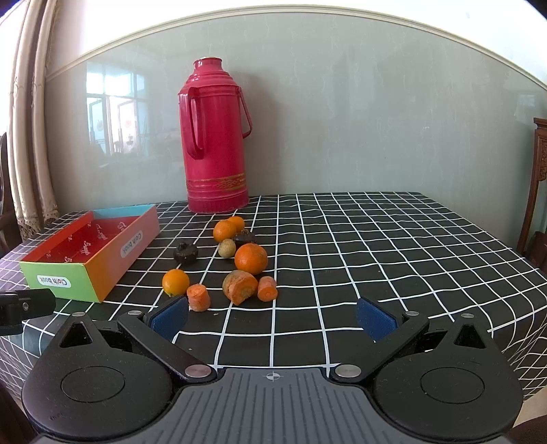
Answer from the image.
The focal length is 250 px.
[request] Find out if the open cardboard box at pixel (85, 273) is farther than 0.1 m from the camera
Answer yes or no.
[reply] yes
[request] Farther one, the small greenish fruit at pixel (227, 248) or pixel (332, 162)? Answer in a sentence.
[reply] Of the small greenish fruit at pixel (227, 248) and pixel (332, 162), the one with the larger depth is pixel (332, 162).
